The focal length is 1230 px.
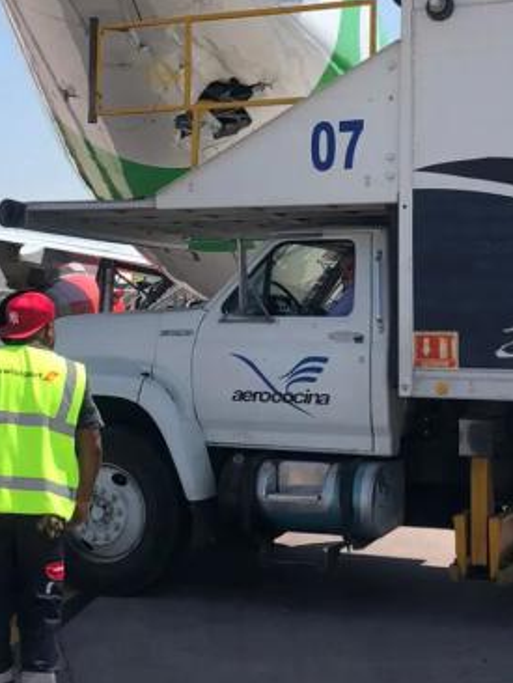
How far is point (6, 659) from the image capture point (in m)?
4.92

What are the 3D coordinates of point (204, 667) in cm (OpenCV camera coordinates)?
(-24, 152, 593)

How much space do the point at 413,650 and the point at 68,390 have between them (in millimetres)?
2413

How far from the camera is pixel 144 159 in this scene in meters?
9.59

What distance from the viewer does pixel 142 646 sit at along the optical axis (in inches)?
247

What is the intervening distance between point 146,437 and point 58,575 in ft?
7.56

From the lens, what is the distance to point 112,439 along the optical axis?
23.8ft

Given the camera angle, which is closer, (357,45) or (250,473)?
(250,473)

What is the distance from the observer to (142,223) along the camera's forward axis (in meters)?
7.93

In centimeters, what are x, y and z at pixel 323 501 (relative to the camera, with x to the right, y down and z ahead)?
(37, 86, 683)

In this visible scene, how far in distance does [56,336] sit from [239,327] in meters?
1.27

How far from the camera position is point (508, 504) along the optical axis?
6.87 metres

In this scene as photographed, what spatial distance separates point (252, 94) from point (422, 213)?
3.51 metres

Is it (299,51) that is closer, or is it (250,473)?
(250,473)

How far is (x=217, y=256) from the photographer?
31.4ft

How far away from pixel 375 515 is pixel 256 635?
0.90 m

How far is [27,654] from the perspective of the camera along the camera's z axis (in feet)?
16.3

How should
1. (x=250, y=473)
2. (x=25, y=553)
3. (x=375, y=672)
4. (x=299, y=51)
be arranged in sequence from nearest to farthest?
(x=25, y=553)
(x=375, y=672)
(x=250, y=473)
(x=299, y=51)

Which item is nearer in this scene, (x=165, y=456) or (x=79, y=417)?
(x=79, y=417)

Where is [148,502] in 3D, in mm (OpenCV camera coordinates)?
(-616, 913, 7134)

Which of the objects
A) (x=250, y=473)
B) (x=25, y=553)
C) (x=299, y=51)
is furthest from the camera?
(x=299, y=51)

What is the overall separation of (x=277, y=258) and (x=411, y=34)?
1.63 m

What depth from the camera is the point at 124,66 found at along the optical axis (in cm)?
906
